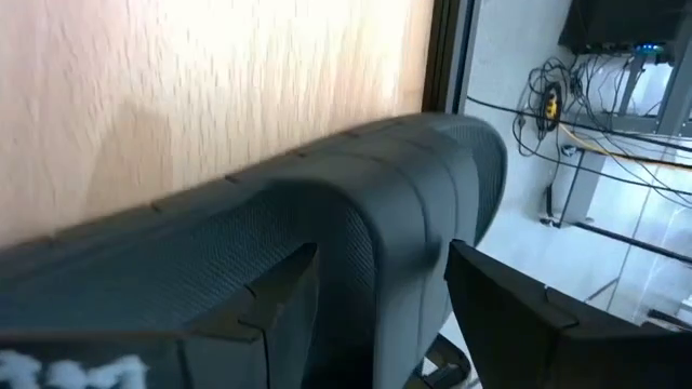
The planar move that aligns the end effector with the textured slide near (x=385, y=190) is 0.1 cm right and 2.0 cm up.
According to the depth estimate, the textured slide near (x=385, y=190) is 10.6 cm from the camera.
